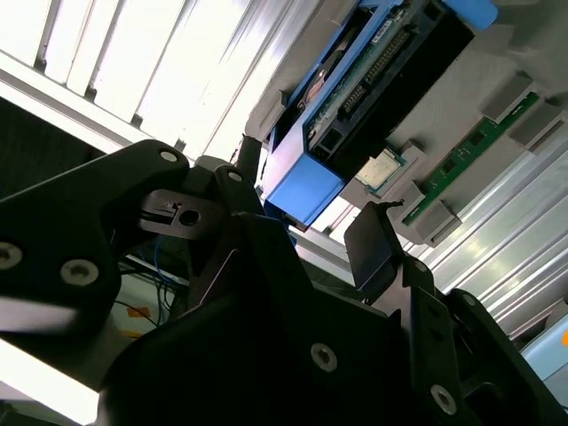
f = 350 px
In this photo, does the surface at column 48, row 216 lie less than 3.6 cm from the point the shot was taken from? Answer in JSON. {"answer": false}
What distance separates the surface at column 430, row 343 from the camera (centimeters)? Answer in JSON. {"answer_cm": 8.2}
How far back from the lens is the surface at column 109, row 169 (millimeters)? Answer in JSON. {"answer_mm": 87}
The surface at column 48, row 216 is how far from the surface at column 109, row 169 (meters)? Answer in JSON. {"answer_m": 0.022}
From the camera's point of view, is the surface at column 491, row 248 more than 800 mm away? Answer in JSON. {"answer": false}
